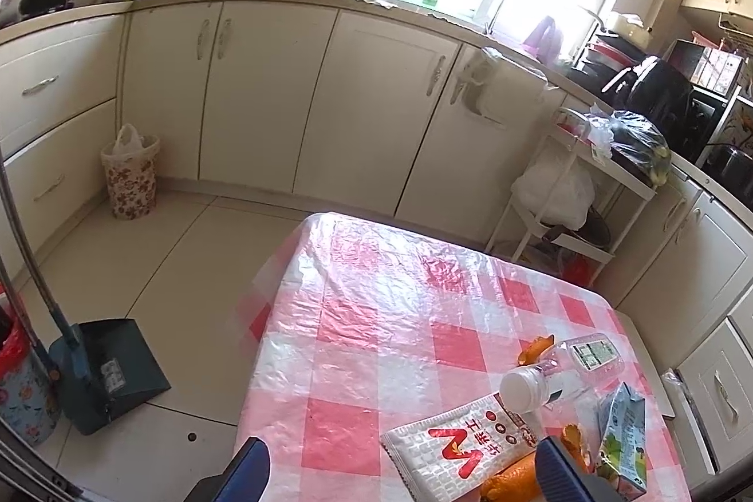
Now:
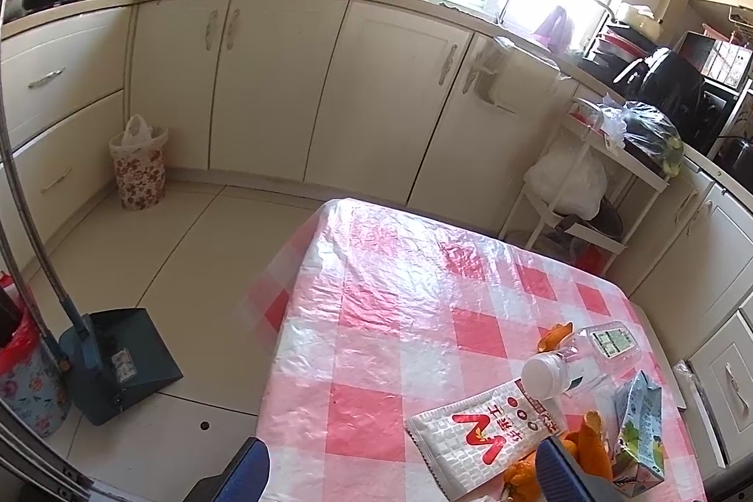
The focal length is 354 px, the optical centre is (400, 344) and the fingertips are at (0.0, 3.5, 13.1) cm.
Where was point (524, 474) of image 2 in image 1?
[500, 488]
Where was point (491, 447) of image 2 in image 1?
[468, 461]
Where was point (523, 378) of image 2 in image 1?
[501, 392]
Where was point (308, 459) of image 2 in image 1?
[284, 473]
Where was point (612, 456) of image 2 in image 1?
[593, 469]
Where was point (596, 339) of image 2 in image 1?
[576, 352]
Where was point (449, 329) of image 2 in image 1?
[428, 344]
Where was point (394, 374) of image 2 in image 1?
[371, 389]
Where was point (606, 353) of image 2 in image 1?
[587, 365]
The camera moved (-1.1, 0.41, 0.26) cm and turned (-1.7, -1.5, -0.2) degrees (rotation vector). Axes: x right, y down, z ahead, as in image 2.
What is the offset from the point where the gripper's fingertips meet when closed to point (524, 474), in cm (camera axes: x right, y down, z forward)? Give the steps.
In image 1: (500, 488)
Lens distortion: too large to triangulate
Depth ≈ 23.2 cm
Right of the camera ≈ 8.9 cm
Down from the camera ≈ 9.4 cm
From the fingertips = (right, down, depth) − fingertips = (8.9, 9.4, 23.2) − (0.0, 3.5, 13.1) = (8.9, 5.9, 10.1) cm
Between the fingers? no
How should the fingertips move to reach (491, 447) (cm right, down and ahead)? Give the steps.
In image 1: (468, 461)
Lens distortion: too large to triangulate
Depth ≈ 25.9 cm
Right of the camera ≈ 7.1 cm
Down from the camera ≈ 8.0 cm
From the fingertips = (right, down, depth) − fingertips = (7.1, 8.0, 25.9) − (0.0, 3.5, 13.1) = (7.1, 4.5, 12.8) cm
Between the fingers? no
